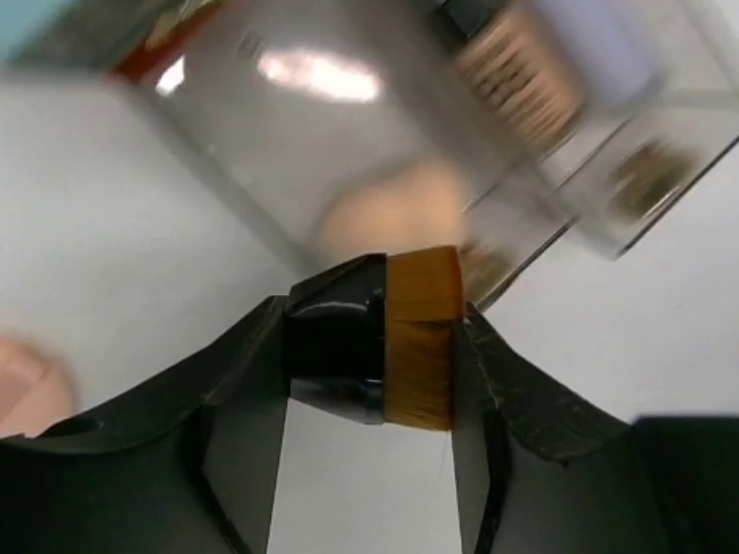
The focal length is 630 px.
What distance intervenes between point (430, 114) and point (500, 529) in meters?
0.207

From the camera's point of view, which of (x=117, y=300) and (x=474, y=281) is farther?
(x=117, y=300)

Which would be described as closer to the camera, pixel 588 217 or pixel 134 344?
pixel 134 344

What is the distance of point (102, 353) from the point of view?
0.854ft

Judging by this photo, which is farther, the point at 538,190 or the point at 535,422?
the point at 538,190

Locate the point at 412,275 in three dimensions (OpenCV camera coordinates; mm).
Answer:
(9, 0, 137)

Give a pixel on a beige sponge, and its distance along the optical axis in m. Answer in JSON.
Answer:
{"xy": [396, 208], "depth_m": 0.229}

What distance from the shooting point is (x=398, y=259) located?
14.2cm

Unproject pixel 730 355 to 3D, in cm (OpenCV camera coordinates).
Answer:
(19.1, 4.2, 32.6)

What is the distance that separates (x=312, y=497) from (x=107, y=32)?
0.232 meters

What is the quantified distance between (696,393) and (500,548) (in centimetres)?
30.0

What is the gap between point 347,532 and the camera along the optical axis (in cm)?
30.7

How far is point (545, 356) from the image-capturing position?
0.303 meters

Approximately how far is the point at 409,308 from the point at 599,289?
0.197 metres

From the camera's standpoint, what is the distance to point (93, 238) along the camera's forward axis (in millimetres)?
247

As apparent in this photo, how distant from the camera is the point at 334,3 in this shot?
0.786 ft

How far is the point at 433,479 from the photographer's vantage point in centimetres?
30.9

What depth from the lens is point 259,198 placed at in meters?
0.255

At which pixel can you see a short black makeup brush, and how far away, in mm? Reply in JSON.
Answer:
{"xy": [382, 350], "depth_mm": 133}
